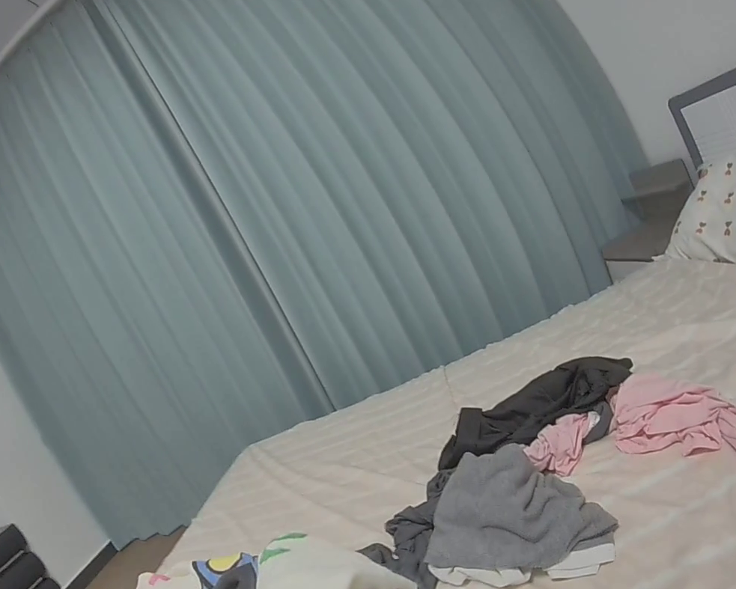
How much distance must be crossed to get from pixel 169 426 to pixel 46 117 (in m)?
1.73

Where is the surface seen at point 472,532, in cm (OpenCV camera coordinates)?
(15.0, 29.2, 44.6)

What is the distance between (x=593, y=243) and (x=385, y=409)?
3.805ft

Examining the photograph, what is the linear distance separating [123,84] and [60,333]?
1284mm

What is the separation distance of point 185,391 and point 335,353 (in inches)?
28.54

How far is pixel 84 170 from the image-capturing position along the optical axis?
150.4cm

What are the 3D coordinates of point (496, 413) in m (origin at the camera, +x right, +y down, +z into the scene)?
(0.224, 0.192, 0.648)

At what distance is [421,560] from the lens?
0.45m

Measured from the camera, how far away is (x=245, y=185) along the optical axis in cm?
152.4

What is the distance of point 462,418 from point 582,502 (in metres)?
0.25

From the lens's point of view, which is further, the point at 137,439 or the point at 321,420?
the point at 137,439

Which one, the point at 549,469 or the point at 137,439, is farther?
the point at 137,439

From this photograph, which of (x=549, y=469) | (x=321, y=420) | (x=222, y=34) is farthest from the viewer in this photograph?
(x=222, y=34)

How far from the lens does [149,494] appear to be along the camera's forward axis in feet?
5.39

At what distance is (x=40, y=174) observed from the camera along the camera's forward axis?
4.922ft

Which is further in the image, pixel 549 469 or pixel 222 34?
pixel 222 34

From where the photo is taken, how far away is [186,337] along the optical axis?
62.18 inches

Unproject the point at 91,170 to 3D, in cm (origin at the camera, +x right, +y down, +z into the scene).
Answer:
(-123.9, -64.7, 150.4)

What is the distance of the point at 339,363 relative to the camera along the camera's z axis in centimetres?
158.1

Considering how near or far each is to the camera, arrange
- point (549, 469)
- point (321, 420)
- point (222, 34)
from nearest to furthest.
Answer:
point (549, 469)
point (321, 420)
point (222, 34)

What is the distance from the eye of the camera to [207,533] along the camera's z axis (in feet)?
2.63

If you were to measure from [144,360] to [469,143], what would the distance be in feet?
5.53

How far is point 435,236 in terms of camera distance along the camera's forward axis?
1.56 meters
